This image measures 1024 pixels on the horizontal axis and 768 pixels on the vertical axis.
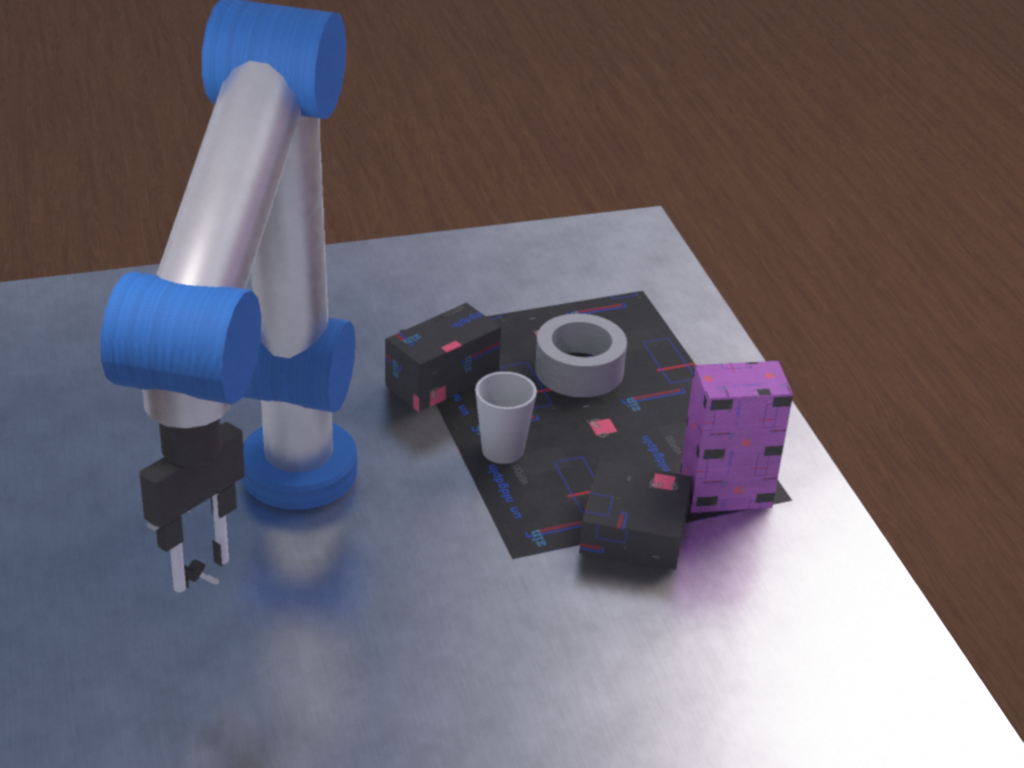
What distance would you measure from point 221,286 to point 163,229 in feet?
7.38

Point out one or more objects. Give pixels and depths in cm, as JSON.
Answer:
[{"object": "cup", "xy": [504, 414], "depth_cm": 186.8}]

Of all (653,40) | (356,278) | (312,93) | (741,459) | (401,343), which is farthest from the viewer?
(653,40)

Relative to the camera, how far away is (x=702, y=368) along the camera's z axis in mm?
1811

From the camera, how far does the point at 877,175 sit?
393.3 centimetres

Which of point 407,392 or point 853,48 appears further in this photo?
point 853,48

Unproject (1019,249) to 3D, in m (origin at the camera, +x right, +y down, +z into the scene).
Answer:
(1.141, -0.302, 3.693)

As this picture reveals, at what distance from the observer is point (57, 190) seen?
372.3cm

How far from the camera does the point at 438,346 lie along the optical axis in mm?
1981

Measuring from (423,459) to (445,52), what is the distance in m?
2.62

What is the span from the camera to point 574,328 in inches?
82.01

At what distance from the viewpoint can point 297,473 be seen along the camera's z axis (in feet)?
6.05

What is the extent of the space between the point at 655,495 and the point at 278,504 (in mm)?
421

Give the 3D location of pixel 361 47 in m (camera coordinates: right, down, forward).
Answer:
(-0.400, -0.894, 4.364)

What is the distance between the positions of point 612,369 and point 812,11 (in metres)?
2.93

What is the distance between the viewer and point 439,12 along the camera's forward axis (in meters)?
4.56

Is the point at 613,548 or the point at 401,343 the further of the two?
the point at 401,343

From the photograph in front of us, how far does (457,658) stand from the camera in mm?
1677
